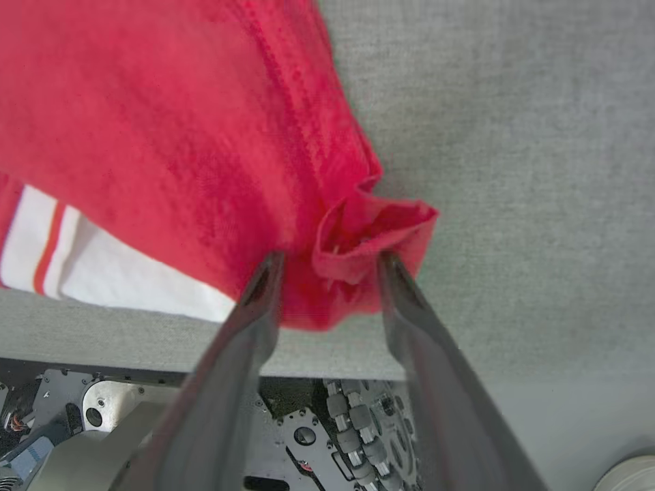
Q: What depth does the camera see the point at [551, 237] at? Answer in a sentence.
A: The range from the camera to the point at [551, 237] is 108 mm.
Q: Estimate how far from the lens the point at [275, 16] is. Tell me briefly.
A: The camera depth at the point at [275, 16] is 102 mm.
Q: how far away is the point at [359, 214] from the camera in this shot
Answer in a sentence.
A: Measured from the camera, the point at [359, 214] is 112 mm away.
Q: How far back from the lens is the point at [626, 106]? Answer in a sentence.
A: The camera is separated from the point at [626, 106] by 97 mm.
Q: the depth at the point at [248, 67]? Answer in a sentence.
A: The photo places the point at [248, 67] at a depth of 108 mm.
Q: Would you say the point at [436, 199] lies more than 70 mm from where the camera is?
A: Yes
